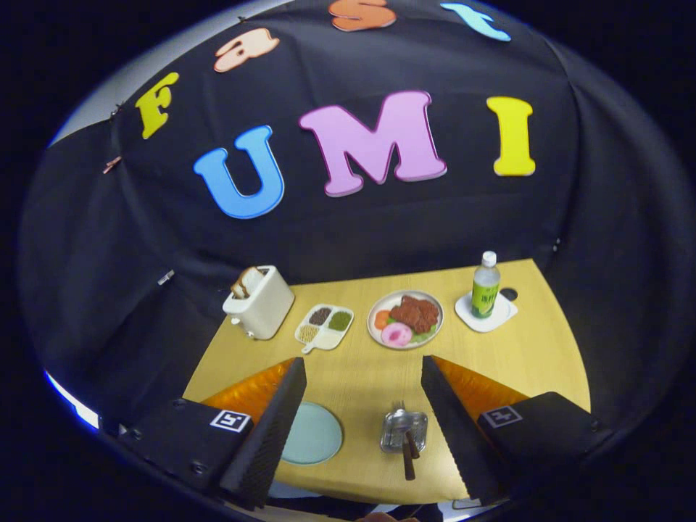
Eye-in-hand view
Is it the wooden desk near (x=533, y=355) or point (x=458, y=185) that's closer to the camera?
Answer: The wooden desk near (x=533, y=355)
Which object lies further away from the lens, point (x=257, y=275) or the pale blue plate near (x=311, y=434)?
Answer: Point (x=257, y=275)
I need to know: is point (x=556, y=327) nearer the camera than point (x=255, y=246) is? Yes or no?
Answer: Yes
How far does point (x=220, y=316) lie from the point of view of this shot?
Answer: 1160 mm
Quick check: how far is point (x=456, y=222) from the wooden desk near (x=533, y=355)?
Answer: 523 mm
